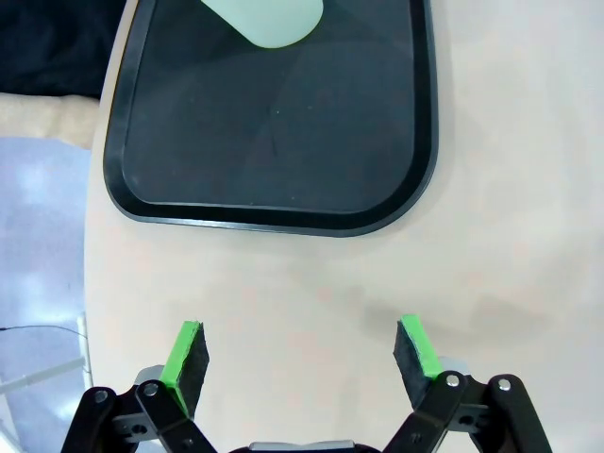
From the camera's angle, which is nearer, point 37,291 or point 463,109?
point 463,109

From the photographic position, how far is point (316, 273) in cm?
21.8

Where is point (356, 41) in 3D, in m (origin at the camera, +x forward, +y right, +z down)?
(0.207, 0.037, -0.130)

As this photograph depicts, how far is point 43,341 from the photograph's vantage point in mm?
1567

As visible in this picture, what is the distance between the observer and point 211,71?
242mm

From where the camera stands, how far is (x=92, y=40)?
12.26 inches

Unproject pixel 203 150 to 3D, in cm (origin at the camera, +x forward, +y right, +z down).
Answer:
(24.2, -7.3, -6.0)

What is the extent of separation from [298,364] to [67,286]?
175.1cm

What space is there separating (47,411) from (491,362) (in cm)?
257.8

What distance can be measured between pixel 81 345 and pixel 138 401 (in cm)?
181.7

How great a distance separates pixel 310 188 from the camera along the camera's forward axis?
0.713 ft

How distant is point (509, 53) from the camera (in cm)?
17.8

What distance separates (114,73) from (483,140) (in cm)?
32.6

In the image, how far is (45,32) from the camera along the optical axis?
0.862 feet

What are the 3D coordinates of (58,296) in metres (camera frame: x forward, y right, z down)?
(1.495, -1.308, 0.350)

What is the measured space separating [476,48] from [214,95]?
19.2cm

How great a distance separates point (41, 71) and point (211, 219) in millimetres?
324

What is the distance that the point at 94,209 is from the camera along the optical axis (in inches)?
11.12

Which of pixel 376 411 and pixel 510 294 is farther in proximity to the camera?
pixel 376 411

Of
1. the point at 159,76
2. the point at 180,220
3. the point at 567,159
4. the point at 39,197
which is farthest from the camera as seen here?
the point at 39,197

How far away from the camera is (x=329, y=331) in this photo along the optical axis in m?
0.21

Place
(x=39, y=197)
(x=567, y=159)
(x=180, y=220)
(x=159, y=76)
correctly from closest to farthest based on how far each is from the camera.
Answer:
(x=567, y=159)
(x=180, y=220)
(x=159, y=76)
(x=39, y=197)

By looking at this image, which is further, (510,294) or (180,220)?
(180,220)
